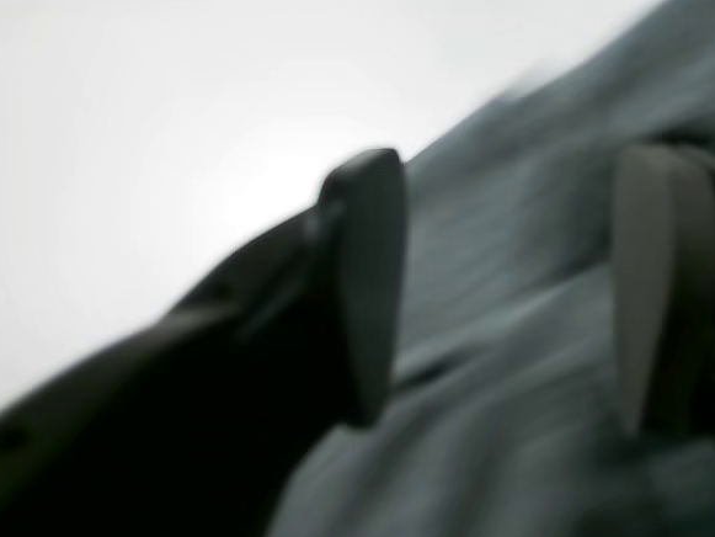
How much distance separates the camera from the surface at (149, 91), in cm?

28.5 cm

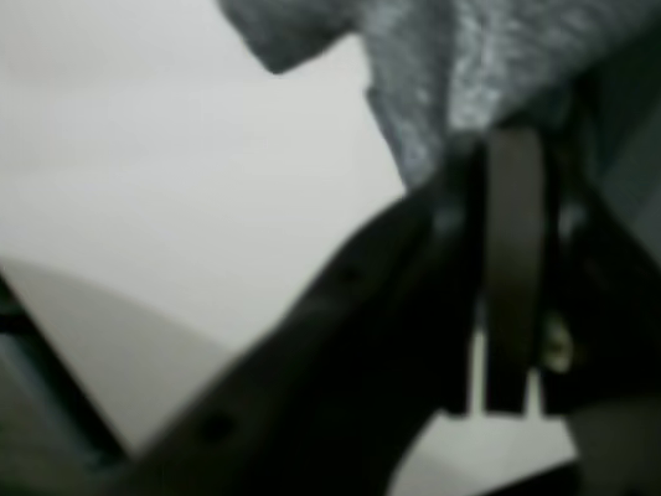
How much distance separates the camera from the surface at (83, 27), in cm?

28.3 cm

